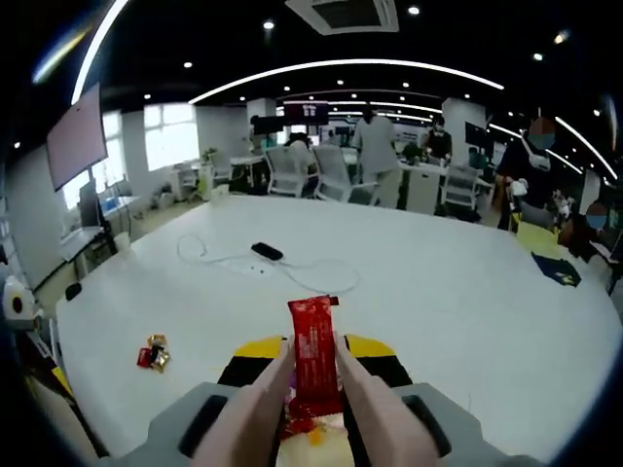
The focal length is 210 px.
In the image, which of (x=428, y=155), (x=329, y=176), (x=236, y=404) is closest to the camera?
(x=236, y=404)

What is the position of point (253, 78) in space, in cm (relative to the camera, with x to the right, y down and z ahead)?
(-132.5, -353.7, 328.9)

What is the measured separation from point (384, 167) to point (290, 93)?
4994 mm

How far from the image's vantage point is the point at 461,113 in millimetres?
3296

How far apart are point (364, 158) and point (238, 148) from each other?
16.202 feet

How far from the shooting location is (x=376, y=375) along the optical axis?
67 mm

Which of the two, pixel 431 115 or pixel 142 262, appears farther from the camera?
pixel 431 115

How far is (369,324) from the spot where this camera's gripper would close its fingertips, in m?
0.262

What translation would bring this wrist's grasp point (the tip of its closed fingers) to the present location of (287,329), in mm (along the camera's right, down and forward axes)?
(-61, 105, 222)

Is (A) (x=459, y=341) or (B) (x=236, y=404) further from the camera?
(A) (x=459, y=341)

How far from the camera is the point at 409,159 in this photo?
8.473 feet

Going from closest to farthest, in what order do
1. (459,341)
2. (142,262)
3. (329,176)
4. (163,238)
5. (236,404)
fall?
(236,404) < (459,341) < (142,262) < (163,238) < (329,176)

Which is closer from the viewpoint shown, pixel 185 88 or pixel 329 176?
pixel 329 176

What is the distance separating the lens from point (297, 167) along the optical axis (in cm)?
199.2

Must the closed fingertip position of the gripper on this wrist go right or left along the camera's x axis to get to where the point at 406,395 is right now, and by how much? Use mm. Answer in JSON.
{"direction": "right", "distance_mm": 19}

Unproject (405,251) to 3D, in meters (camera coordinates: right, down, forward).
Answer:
(0.269, 0.030, 0.572)

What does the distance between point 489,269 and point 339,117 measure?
5.440 m

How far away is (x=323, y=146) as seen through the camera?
1.606m

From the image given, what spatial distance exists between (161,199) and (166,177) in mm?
663

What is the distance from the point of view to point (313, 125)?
8.220 feet

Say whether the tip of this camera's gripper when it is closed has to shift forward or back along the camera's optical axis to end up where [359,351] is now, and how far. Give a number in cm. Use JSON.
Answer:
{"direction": "back", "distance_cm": 4.2}

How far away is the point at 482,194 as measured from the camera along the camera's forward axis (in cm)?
270.6

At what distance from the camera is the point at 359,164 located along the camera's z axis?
2.126 m

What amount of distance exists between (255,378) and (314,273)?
0.435m

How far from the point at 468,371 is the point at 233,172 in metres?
3.914

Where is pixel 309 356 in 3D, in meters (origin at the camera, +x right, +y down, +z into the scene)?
(-0.004, 0.072, 0.115)

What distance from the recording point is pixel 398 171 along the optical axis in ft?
6.912
